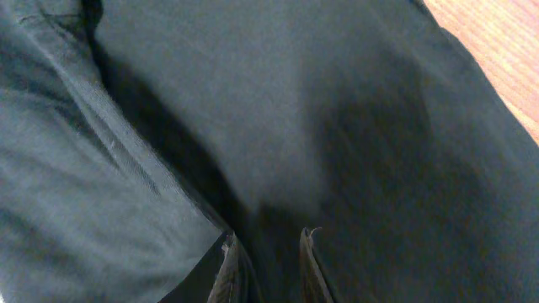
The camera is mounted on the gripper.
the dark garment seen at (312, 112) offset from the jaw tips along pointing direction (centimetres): 7.0
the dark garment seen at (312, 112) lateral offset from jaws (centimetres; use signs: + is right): 2.4
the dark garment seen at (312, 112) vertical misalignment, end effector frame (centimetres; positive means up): 2.9
